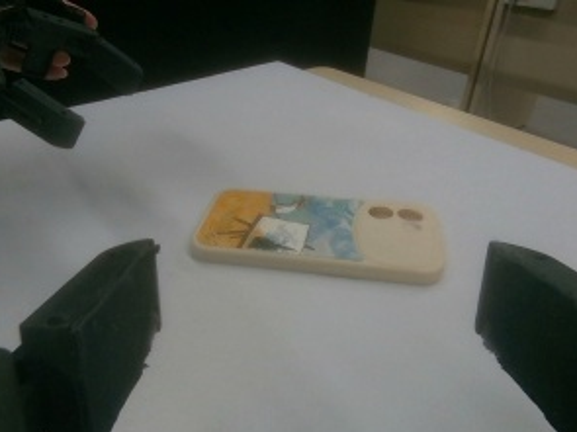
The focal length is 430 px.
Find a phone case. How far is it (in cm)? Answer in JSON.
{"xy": [356, 239], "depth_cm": 28.8}
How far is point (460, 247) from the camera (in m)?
0.300
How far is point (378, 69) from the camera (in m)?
2.341
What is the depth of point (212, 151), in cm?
41.9
